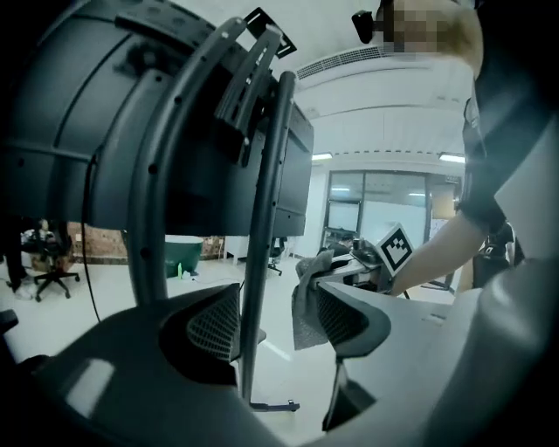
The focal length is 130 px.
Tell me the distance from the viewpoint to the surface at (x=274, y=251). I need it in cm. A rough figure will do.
228 cm

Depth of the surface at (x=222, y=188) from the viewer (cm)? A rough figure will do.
28 cm

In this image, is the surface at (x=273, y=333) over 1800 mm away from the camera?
nope

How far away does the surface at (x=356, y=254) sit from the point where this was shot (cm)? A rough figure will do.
21 cm

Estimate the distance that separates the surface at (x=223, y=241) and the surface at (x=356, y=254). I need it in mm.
2972 mm

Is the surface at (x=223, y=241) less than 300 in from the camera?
yep

